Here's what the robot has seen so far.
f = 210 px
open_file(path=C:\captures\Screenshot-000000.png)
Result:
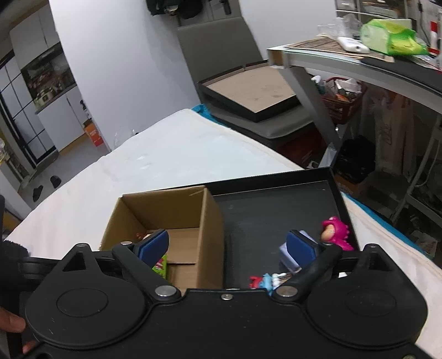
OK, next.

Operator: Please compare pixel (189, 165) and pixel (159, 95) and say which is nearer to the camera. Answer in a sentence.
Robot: Looking at pixel (189, 165) and pixel (159, 95), the camera sits closer to pixel (189, 165).
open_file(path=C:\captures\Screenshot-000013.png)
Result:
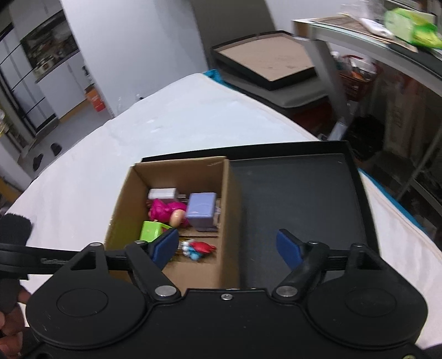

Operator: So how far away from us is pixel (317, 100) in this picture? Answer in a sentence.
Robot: The distance between the camera and pixel (317, 100) comes out to 55 cm.
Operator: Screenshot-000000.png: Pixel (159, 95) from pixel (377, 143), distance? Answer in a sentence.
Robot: The straight-line distance between pixel (159, 95) and pixel (377, 143) is 150 cm.
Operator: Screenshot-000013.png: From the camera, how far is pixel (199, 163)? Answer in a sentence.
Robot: The camera depth at pixel (199, 163) is 29 cm.
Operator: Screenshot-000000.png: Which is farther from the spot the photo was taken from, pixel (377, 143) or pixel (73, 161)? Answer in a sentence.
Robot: Measured from the camera, the farther of pixel (377, 143) and pixel (73, 161) is pixel (73, 161).
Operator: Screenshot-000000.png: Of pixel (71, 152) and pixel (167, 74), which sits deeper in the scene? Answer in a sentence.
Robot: Between pixel (167, 74) and pixel (71, 152), the one that lies farther from the camera is pixel (71, 152).
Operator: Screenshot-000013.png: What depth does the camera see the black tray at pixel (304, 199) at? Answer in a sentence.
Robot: The range from the camera to the black tray at pixel (304, 199) is 31 cm.
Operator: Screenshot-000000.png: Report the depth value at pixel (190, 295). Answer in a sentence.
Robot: From where the picture was taken, pixel (190, 295) is about 5 cm away.
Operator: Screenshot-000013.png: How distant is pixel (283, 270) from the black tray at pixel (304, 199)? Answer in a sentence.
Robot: The distance of the black tray at pixel (304, 199) from pixel (283, 270) is about 12 cm.
